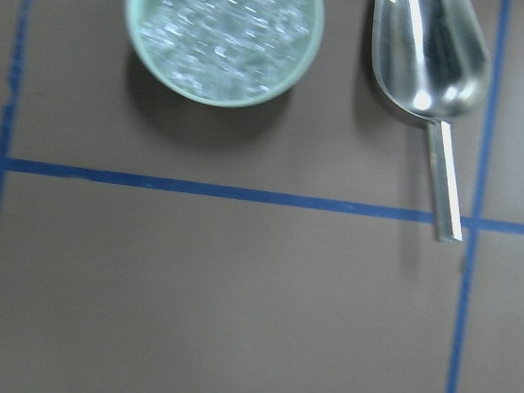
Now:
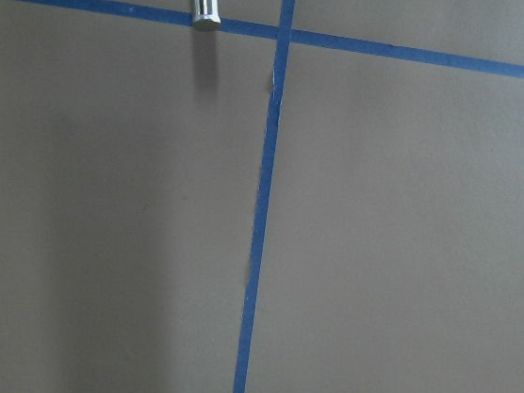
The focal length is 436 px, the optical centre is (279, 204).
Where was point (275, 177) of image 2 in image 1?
[465, 347]
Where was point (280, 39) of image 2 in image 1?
[472, 228]
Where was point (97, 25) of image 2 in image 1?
[323, 221]
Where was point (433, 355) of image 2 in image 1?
out of view
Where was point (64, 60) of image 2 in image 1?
[294, 251]
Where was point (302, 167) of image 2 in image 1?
[487, 336]
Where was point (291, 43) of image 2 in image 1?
[480, 231]
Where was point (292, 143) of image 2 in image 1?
[479, 316]
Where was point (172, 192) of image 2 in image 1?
[380, 364]
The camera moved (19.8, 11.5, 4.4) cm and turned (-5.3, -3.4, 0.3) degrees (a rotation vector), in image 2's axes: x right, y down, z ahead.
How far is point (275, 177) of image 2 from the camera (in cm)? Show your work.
Match in image 1: (465, 347)
Lens distortion: small
With the camera's turn undone = (465, 347) rotated by (5.3, 3.4, -0.3) degrees = (492, 306)
Parallax in x = 492 - 275 = 217 px
Pixels from centre = 492 - 279 = 213 px
Depth = (focal length × move right - pixels from centre × move ahead) / parallax = (436 × 19.8 - 213 × 4.4) / 217 = (8632.8 - 937.2) / 217 = 7695.6 / 217 = 35.5 cm
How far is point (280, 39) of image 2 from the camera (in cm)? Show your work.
Match in image 1: (472, 228)
Lens distortion: small
With the camera's turn undone = (472, 228) rotated by (5.3, 3.4, -0.3) degrees = (504, 187)
Parallax in x = 504 - 280 = 224 px
Pixels from centre = 504 - 279 = 225 px
Depth = (focal length × move right - pixels from centre × move ahead) / parallax = (436 × 19.8 - 225 × 4.4) / 224 = (8632.8 - 990) / 224 = 7642.8 / 224 = 34.1 cm
